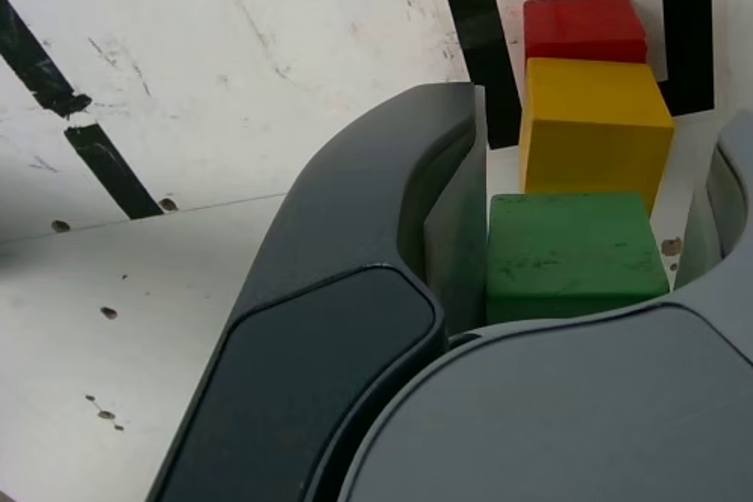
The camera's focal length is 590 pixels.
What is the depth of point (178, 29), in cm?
23.9
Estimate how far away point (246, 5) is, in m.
0.232
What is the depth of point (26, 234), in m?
0.313
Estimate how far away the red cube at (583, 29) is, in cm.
20.0
